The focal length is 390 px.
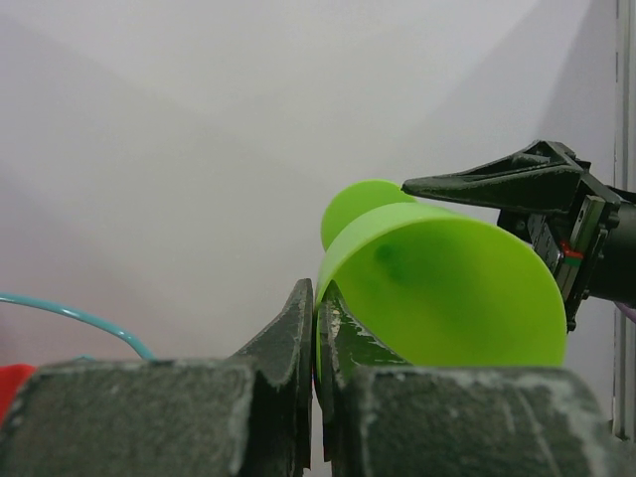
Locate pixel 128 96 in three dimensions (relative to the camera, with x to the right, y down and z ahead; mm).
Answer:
(-223, -161, 439)

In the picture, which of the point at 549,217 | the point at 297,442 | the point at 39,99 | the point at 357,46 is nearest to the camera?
the point at 297,442

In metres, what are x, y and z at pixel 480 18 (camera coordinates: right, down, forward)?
(0.232, -0.326, 0.569)

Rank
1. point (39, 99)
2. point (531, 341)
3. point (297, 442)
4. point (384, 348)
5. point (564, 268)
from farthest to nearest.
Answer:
point (39, 99), point (564, 268), point (531, 341), point (384, 348), point (297, 442)

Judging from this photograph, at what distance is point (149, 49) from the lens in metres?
0.439

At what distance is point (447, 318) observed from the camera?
0.176 m

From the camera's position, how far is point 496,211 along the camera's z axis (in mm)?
601

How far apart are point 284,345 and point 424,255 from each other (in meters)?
0.114

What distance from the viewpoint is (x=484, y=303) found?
0.155 metres

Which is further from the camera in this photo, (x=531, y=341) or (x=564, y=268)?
(x=564, y=268)

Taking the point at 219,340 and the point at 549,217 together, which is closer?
the point at 549,217

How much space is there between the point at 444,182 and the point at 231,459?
18.9 cm

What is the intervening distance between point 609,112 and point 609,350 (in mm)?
440

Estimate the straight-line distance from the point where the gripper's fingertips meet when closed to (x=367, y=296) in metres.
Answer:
0.055

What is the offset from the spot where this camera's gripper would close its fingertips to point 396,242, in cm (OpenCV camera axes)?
(3.9, -1.7, 5.0)

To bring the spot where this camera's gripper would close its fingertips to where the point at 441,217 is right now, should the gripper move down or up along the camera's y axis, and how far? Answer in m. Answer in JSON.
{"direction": "up", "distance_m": 0.025}

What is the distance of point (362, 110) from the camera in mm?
521

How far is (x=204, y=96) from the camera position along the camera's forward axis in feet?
1.517

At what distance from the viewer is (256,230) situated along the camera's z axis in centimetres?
49.6

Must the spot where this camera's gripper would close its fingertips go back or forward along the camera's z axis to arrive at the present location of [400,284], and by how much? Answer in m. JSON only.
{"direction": "forward", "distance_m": 0.050}

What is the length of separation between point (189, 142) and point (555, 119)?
0.573 m

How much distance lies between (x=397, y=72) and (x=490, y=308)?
460mm

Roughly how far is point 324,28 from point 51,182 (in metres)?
0.376

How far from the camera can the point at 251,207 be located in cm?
49.2

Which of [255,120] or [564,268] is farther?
[255,120]

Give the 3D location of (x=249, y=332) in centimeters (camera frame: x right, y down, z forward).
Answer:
(-9.6, 12.3, 50.4)

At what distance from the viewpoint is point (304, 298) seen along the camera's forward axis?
120mm
